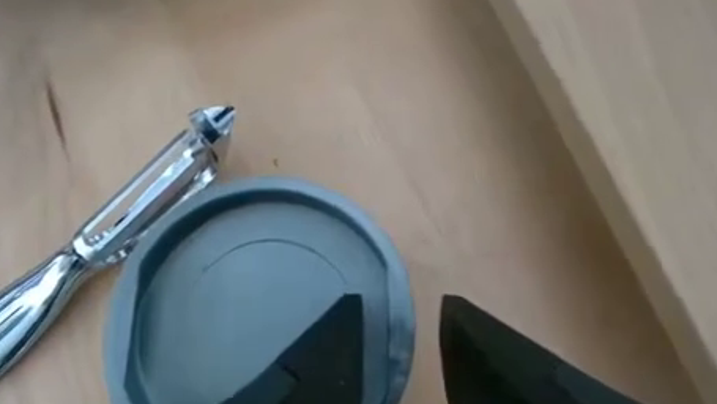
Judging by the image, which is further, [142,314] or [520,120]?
[520,120]

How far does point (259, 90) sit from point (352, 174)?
4.6 cm

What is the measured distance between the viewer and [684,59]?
134mm

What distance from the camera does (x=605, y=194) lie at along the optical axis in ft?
0.424

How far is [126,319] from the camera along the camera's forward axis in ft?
0.349

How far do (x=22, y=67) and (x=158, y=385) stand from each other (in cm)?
14.9

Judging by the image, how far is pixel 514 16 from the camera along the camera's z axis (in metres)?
0.141

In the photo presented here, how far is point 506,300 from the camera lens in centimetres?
16.2

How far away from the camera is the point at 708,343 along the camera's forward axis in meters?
0.113

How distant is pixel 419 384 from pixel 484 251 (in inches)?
1.84

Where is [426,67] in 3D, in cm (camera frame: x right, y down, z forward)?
(2.4, -4.8, 18.6)

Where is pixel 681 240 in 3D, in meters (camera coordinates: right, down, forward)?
(0.076, 0.009, 0.120)

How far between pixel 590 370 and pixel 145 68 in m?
0.183

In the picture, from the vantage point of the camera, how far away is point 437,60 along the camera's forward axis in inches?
7.32

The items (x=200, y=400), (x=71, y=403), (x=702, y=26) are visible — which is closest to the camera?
(x=200, y=400)

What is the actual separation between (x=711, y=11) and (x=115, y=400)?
0.566ft

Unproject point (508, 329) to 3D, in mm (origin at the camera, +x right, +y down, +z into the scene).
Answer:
(25, 21, 83)

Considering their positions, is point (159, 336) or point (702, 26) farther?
point (702, 26)

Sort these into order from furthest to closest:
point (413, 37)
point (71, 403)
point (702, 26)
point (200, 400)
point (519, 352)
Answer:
point (413, 37) > point (71, 403) > point (702, 26) > point (200, 400) > point (519, 352)

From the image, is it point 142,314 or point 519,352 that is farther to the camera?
point 142,314

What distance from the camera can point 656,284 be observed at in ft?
0.400

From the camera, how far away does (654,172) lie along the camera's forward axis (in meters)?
0.125

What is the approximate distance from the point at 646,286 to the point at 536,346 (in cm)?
6.6
